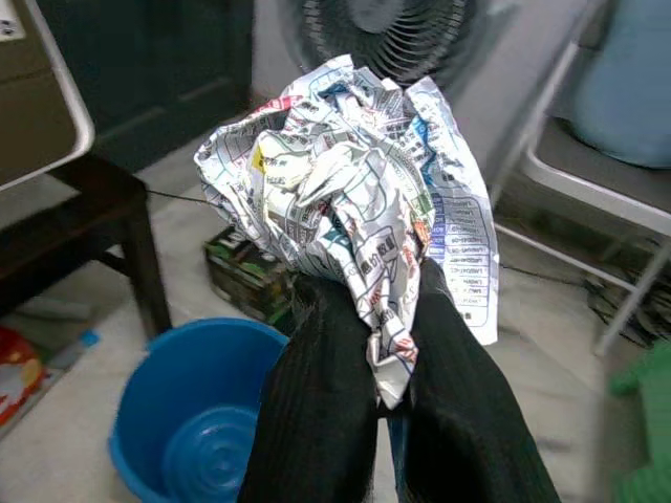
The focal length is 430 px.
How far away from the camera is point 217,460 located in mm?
750

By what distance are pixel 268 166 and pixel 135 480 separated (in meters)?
0.544

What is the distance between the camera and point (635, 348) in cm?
106.0

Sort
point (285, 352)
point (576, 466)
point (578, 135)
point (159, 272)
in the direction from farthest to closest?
point (578, 135), point (576, 466), point (159, 272), point (285, 352)

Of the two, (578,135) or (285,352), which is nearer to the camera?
(285,352)

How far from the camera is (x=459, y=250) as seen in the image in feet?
0.399

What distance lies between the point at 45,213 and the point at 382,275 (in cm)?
57.0

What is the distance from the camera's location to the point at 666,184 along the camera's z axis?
35.21 inches

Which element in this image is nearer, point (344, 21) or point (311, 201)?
point (311, 201)

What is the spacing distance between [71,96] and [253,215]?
1.467 ft

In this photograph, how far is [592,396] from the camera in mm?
943

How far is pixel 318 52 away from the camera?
1.814 feet

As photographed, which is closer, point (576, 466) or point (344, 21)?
point (344, 21)

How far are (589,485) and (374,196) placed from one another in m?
0.999

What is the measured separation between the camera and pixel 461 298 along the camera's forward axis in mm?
121

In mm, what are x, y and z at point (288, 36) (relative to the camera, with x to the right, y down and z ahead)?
(-58, -273, 541)

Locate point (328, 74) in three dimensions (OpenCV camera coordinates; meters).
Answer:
(-0.001, -0.043, 0.105)

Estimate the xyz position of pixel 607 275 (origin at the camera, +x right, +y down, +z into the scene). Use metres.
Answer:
(0.648, 0.061, 0.997)

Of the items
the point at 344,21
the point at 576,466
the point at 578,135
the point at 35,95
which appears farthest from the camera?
the point at 578,135

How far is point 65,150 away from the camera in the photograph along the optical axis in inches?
17.30

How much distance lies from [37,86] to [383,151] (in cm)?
44.4

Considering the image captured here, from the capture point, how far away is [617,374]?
39.06 inches

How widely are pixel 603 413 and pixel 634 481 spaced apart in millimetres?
164
